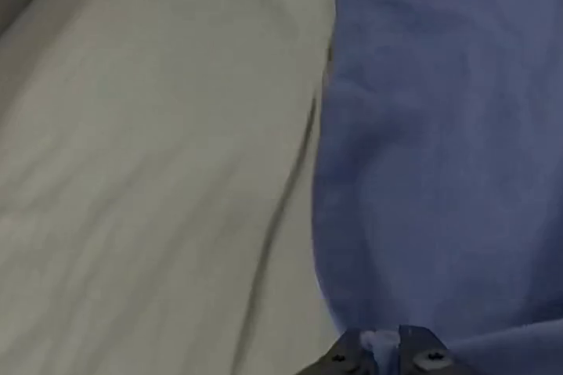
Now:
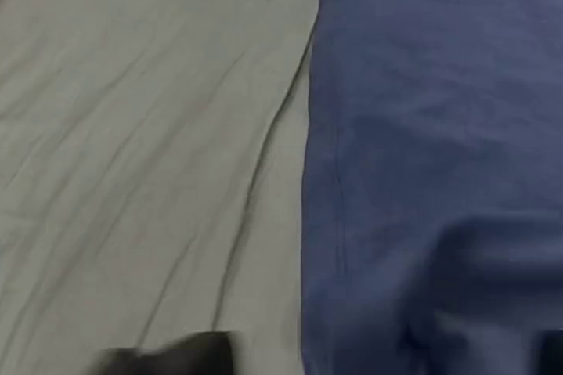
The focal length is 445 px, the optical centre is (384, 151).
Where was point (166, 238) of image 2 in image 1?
[187, 323]
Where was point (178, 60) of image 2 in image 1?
[191, 149]
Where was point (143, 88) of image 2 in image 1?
[161, 177]
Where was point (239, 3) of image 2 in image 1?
[246, 88]
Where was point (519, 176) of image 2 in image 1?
[509, 256]
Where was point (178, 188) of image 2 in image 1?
[195, 276]
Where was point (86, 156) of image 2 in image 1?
[113, 243]
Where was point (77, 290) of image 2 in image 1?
[111, 367]
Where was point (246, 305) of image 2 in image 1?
out of view
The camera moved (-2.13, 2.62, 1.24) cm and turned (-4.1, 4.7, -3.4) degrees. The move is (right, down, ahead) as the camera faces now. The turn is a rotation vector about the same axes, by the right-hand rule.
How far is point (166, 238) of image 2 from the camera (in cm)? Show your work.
Match in image 1: (187, 323)
Lens distortion: too large to triangulate
Depth by eye ~ 18.0 cm
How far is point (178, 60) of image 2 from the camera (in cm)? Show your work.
Match in image 1: (191, 149)
Lens distortion: too large to triangulate
Depth by eye ~ 24.5 cm
